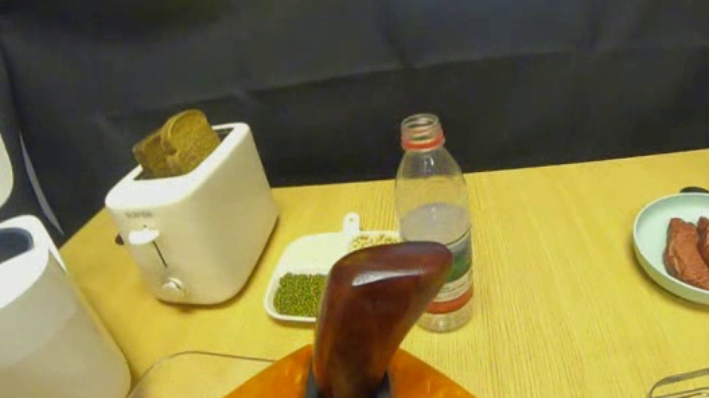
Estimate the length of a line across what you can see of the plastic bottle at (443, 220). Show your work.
Real size ≈ 5.7 cm
Edges: (399, 225), (470, 218)
Size in pixels = √((470 − 399)² + (225 − 218)²) = 71 px
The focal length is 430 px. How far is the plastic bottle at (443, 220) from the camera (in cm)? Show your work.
Depth = focal length × real size ÷ size in pixels = 430 × 5.7 ÷ 71 = 34.5 cm
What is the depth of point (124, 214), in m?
0.41
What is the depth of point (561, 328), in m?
0.34
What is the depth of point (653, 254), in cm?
38.7
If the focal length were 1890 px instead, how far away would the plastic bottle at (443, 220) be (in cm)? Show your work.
Depth = focal length × real size ÷ size in pixels = 1890 × 5.7 ÷ 71 = 151.7 cm
